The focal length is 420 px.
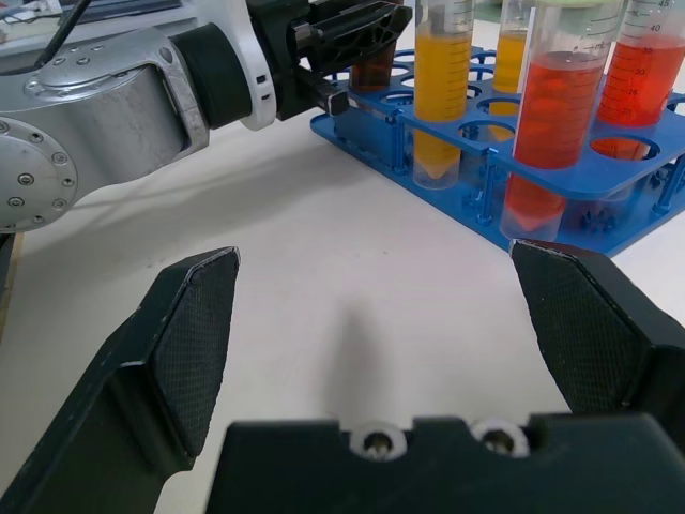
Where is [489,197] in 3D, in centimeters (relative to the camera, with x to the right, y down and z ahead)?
(7.6, -2.9, 21.2)

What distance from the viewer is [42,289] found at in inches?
8.66

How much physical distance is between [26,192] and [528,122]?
21.5 cm

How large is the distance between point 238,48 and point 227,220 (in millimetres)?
95

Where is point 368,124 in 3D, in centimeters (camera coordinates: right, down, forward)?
(1.9, -8.2, 26.6)

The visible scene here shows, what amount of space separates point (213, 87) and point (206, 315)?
0.156m

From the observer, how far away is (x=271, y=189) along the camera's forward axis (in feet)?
0.910

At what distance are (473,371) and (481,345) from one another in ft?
0.042

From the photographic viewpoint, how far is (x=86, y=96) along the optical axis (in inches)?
6.77

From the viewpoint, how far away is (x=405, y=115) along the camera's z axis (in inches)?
9.34

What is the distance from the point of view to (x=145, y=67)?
183mm

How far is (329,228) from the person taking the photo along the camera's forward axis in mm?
235

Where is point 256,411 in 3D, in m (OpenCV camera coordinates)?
(-0.029, 0.056, 0.152)

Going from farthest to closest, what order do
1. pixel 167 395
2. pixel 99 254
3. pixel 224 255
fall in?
pixel 99 254, pixel 224 255, pixel 167 395

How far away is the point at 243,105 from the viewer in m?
0.217

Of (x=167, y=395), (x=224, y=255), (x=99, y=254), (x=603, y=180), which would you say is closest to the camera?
(x=167, y=395)

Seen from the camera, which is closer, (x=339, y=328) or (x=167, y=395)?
(x=167, y=395)

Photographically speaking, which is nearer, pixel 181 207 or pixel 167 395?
pixel 167 395

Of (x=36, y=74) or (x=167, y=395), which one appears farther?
(x=36, y=74)

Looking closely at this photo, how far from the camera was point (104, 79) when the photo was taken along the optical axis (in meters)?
0.178

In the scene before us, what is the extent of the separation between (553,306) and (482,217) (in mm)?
142

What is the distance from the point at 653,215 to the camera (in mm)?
213

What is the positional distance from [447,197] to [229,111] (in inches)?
5.00
